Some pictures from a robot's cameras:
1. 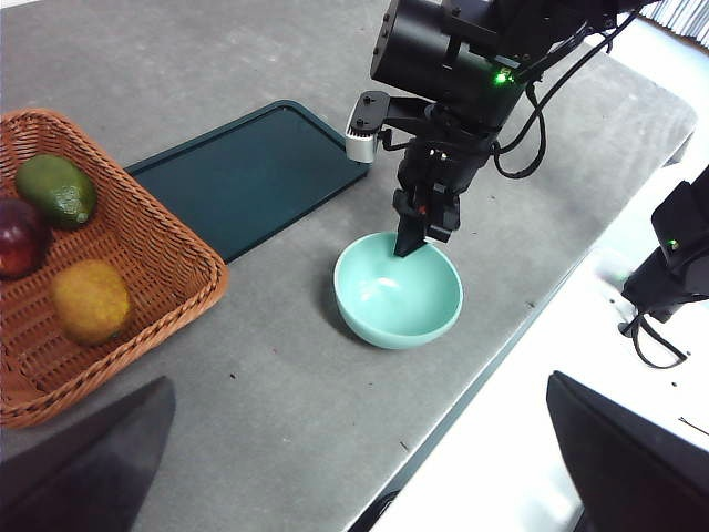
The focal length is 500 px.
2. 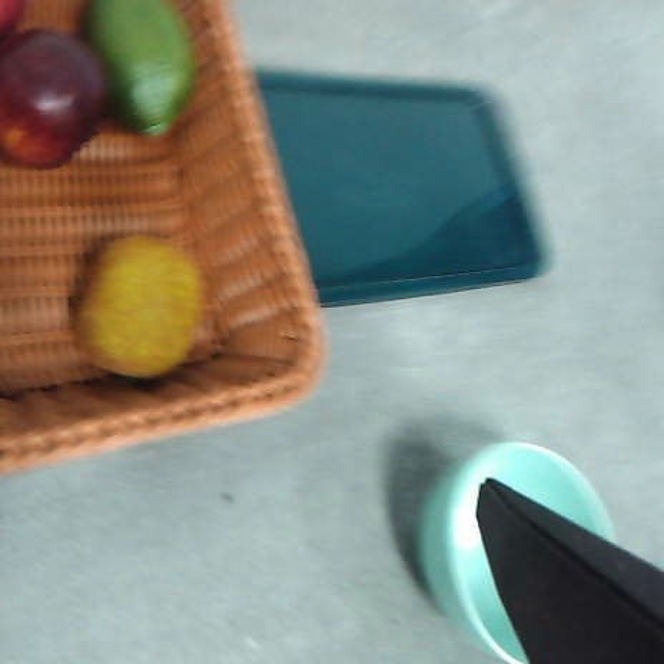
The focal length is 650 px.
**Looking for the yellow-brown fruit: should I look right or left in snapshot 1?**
Left.

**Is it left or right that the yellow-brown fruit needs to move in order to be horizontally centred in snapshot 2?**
Right.

